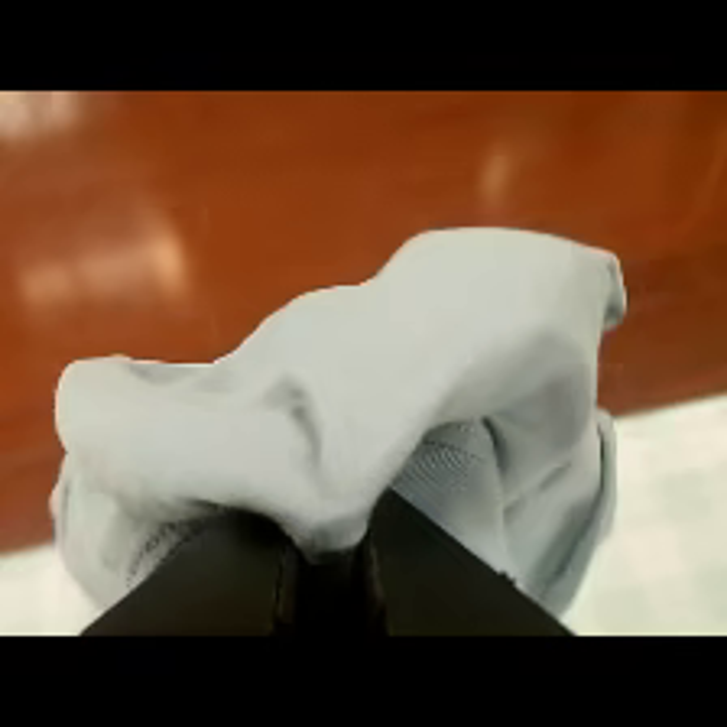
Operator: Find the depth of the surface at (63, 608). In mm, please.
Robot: 616 millimetres.
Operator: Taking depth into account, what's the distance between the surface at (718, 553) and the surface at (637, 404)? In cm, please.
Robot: 13.8 centimetres.
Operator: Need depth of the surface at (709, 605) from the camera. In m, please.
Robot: 0.572 metres.
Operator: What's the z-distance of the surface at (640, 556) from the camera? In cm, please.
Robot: 59.8 centimetres.
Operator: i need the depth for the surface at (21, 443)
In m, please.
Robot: 0.704 metres.
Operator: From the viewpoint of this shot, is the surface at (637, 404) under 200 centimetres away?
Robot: Yes.
